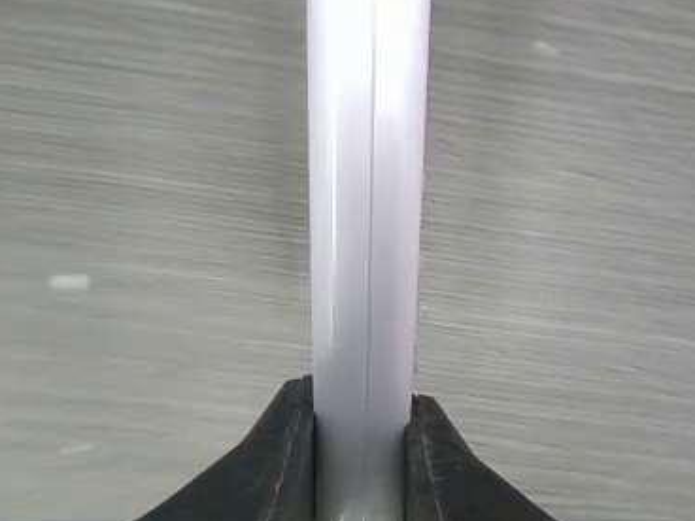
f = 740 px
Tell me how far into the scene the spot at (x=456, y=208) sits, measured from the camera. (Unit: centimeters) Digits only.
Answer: 25.0
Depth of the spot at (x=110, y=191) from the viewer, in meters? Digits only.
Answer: 0.247
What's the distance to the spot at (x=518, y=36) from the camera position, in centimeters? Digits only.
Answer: 23.9
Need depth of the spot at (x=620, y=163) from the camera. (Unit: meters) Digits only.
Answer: 0.247
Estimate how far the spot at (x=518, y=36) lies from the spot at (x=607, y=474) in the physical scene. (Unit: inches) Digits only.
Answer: 6.4
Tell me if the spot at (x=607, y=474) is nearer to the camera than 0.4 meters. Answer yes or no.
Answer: Yes
